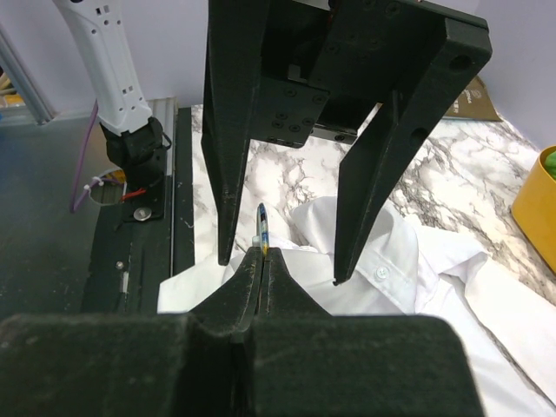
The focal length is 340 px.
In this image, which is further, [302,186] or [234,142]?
[302,186]

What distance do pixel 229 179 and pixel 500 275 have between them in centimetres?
49.6

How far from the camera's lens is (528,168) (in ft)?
2.167

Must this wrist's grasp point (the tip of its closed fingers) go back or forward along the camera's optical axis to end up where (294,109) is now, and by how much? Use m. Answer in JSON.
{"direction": "forward", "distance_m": 0.029}

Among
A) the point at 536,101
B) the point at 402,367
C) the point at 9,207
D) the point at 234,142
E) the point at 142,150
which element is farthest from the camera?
the point at 536,101

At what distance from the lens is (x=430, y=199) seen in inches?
23.95

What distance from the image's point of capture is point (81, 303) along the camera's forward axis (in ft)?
1.585

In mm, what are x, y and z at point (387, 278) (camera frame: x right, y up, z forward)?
(103, -65, 324)

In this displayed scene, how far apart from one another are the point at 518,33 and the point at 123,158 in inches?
32.67

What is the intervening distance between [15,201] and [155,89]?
38.8 cm

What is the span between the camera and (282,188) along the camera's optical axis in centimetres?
63.1

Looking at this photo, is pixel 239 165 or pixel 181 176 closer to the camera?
pixel 239 165

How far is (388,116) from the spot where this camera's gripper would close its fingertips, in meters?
0.082

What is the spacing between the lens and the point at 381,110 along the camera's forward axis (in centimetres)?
15.9

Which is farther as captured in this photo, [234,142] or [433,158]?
[433,158]

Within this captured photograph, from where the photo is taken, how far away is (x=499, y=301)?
0.467 meters

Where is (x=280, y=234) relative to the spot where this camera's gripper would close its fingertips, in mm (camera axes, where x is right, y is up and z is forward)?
(6, -19, 413)

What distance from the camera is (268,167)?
0.670m

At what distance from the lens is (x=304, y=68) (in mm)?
161

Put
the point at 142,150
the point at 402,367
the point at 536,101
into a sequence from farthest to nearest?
the point at 536,101, the point at 142,150, the point at 402,367

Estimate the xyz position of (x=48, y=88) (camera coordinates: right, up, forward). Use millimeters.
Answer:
(-522, 275, 759)

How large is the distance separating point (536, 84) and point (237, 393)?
0.875 m

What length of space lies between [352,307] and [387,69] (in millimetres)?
241

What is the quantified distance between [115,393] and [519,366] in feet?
1.734

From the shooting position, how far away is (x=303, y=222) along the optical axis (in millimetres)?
489

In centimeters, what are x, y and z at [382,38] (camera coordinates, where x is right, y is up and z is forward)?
(4.2, 7.0, 13.7)

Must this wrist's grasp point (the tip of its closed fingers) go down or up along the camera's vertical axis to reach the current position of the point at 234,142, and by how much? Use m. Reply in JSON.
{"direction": "up", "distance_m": 0.049}
